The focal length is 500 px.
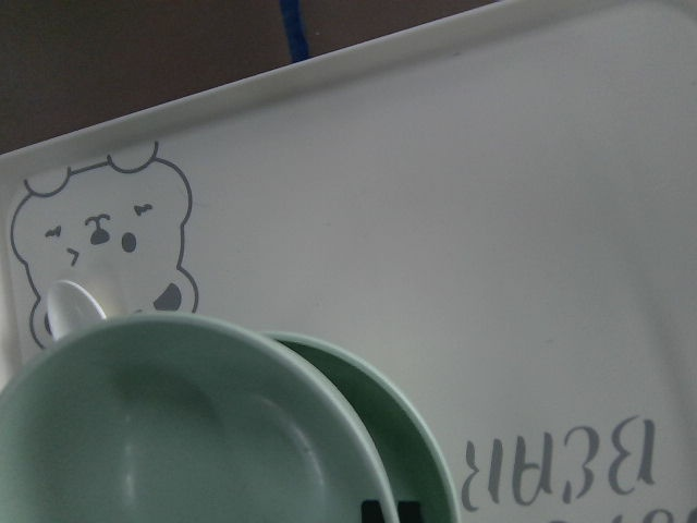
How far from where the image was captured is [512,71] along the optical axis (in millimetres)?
224

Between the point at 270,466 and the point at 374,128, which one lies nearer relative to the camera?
the point at 270,466

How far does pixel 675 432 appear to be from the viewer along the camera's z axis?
20.1 centimetres

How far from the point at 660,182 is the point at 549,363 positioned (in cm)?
8.8

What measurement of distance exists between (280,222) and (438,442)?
4.90 inches

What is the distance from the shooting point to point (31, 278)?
275 millimetres

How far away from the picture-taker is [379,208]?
234 millimetres

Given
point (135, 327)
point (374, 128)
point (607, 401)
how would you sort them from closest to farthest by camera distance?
point (135, 327) → point (607, 401) → point (374, 128)

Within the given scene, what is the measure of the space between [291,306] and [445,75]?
5.08 inches

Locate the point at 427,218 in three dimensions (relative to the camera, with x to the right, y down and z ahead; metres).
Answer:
(0.035, -0.019, 0.228)

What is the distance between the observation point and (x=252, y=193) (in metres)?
0.248

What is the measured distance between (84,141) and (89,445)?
162 mm

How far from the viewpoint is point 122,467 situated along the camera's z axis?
18.9cm

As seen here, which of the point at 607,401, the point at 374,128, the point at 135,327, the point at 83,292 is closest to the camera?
the point at 135,327

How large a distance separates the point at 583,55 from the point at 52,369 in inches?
9.77

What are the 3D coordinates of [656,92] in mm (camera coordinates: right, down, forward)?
(128, -70, 210)

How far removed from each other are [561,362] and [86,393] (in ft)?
0.619

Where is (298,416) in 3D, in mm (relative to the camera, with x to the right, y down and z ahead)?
(-20, 60, 193)

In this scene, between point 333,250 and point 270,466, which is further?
point 333,250

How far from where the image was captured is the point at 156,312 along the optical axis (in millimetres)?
256

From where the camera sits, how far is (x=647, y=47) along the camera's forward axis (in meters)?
0.212

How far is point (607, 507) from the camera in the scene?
0.205m
